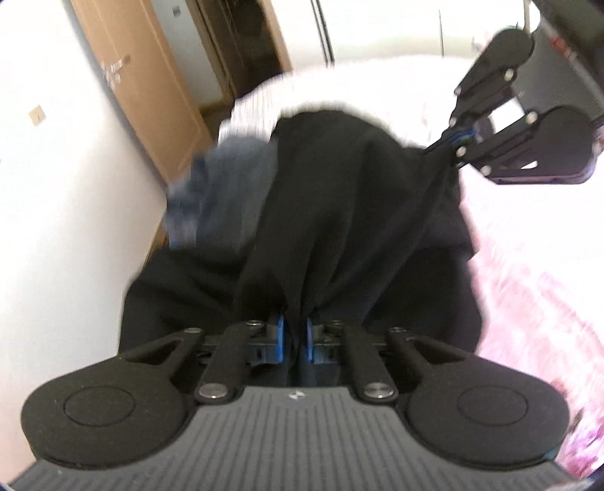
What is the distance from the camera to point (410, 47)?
1378mm

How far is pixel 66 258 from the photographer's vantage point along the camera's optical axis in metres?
0.648

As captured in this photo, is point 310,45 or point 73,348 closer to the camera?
point 73,348

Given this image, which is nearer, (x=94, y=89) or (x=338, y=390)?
(x=338, y=390)

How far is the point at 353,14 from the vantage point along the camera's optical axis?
1.223m

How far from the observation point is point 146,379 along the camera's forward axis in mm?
61

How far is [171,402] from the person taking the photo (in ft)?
0.178

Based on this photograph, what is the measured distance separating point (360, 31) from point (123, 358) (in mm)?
1903

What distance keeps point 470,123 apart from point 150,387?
0.690ft

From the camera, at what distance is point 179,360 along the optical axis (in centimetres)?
7.4

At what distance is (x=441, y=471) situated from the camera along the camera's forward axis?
3.5cm

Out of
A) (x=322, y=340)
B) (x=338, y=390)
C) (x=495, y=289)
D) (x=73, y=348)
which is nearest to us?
(x=338, y=390)

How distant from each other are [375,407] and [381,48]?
194.4 centimetres

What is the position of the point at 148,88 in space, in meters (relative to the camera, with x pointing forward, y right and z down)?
(0.974, -0.661, -0.719)

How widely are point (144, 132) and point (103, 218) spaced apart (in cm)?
40.3

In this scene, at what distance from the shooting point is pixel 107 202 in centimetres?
84.3

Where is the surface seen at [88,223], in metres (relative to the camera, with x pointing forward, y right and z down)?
(0.747, -0.696, -0.091)

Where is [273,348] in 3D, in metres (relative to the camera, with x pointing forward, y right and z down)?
(0.103, -0.009, 0.037)

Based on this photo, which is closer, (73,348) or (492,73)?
(492,73)

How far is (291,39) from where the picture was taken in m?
1.271

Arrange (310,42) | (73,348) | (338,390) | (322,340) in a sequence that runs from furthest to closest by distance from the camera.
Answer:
(310,42)
(73,348)
(322,340)
(338,390)

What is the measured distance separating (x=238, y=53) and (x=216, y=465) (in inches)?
106.67

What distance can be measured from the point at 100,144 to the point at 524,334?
1307mm
